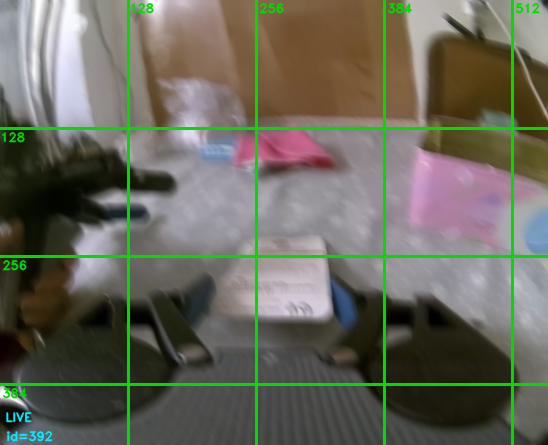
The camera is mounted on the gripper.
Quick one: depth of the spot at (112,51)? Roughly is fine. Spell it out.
six hundred twenty-four millimetres
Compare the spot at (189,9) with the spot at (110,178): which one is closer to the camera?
the spot at (110,178)
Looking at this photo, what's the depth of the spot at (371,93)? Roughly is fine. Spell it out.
four hundred fifty-three millimetres
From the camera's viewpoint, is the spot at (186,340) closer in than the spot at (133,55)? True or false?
true
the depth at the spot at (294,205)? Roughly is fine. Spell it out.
two hundred sixty-nine millimetres
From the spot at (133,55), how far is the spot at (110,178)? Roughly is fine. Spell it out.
seven hundred seventy-one millimetres
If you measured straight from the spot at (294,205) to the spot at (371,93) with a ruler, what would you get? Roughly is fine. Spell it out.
three hundred sixty-five millimetres
